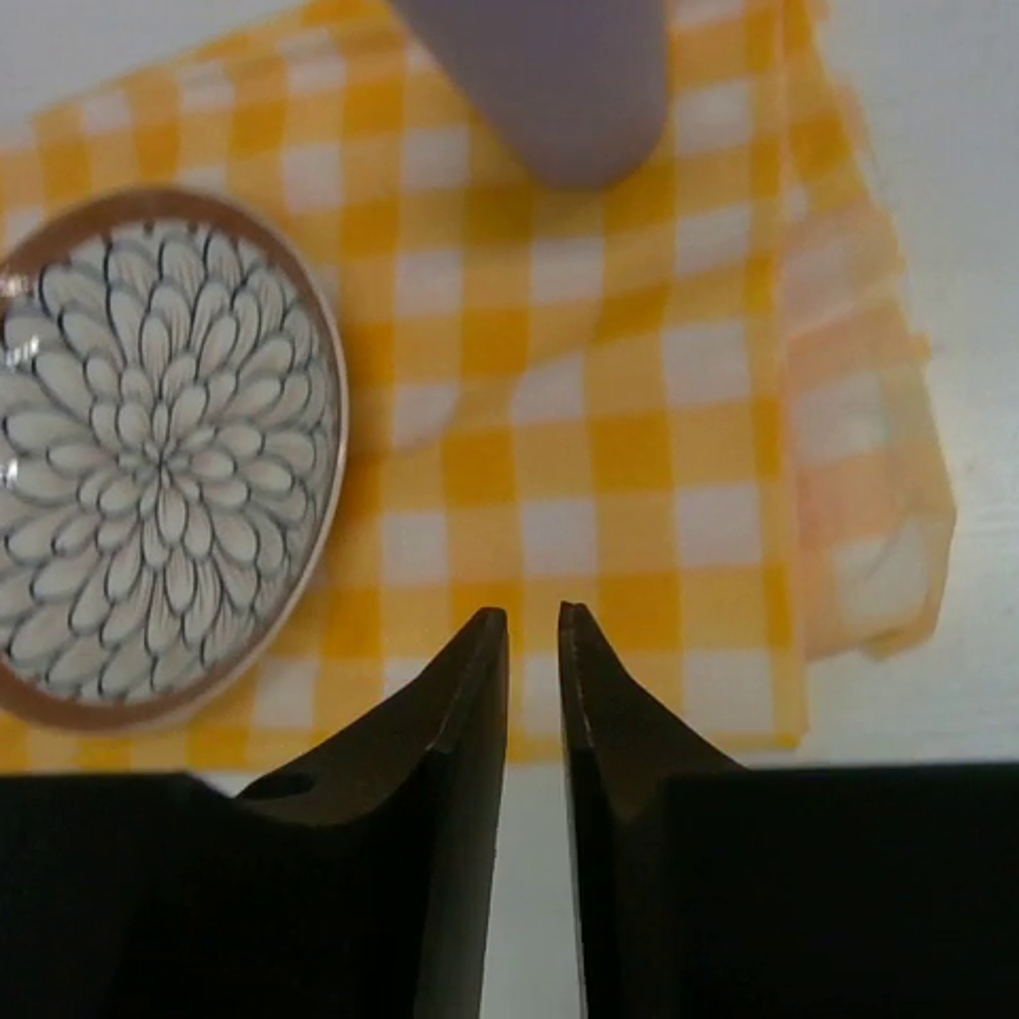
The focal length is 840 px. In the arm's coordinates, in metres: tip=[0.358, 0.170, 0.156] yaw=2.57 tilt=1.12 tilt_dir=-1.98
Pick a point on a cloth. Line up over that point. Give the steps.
Cloth: at (565, 355)
Where the gripper would land: (671, 655)
Error right in the picture ≈ -0.029 m
Error up in the picture ≈ 0.099 m
Picture right, in the arm's axes = (cos(yaw), sin(yaw)) = (cos(2.57), sin(2.57)) = (-0.841, 0.541)
Picture up, in the arm's axes = (-sin(yaw), cos(yaw)) = (-0.541, -0.841)
Move = error right × picture right + error up × picture up = -0.029 × (-0.841, 0.541) + 0.099 × (-0.541, -0.841) = (-0.029, -0.099) m
New position = tip + move = (0.358, 0.170) + (-0.029, -0.099) = (0.329, 0.071) m
Distance to move = √((-0.029)² + (-0.099)²) = 0.103 m
Already lined up (within 0.02 m)? 0.103 ≥ 0.02, so no
